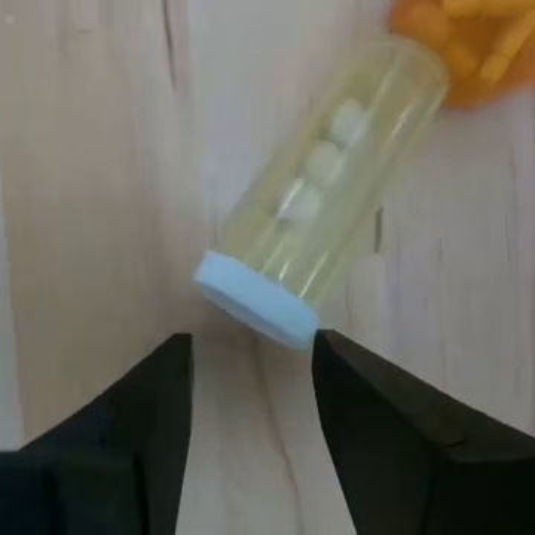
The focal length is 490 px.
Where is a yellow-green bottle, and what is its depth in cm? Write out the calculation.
Location: (342, 140)
Edge pixels: (275, 152), (377, 208)
Apparent size = √((377 − 275)² + (208 − 152)²) = 116 px
Real size ≈ 2.7 cm
Depth = focal length × real size ÷ apparent size = 490 × 2.7 ÷ 116 = 11.4 cm
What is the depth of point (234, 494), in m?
0.113
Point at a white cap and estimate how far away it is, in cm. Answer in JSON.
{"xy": [253, 297], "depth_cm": 9.0}
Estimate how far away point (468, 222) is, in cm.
11.9
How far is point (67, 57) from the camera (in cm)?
10.7
